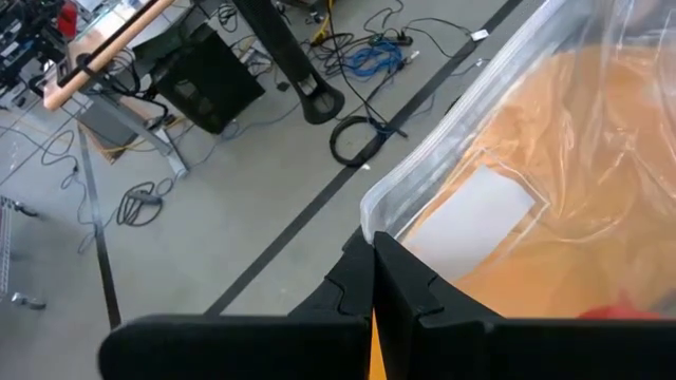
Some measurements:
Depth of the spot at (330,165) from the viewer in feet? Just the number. 5.8
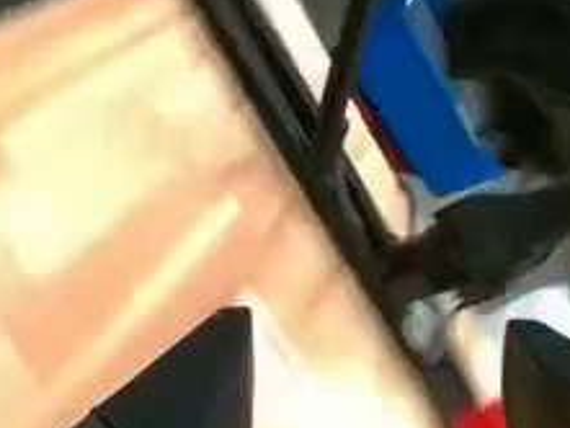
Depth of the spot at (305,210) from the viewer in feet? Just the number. 2.4
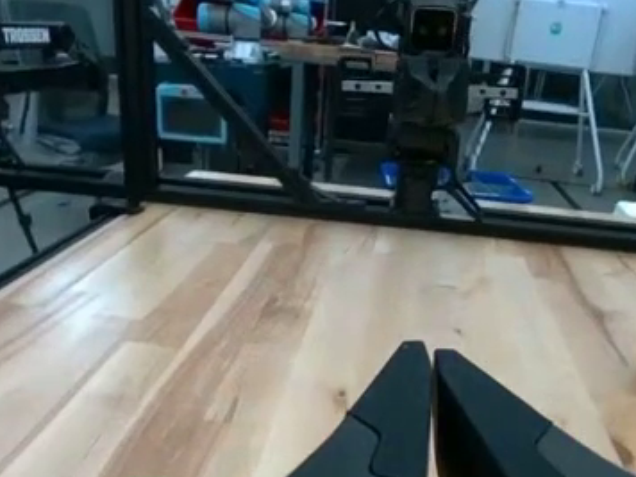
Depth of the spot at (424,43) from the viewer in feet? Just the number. 1.9
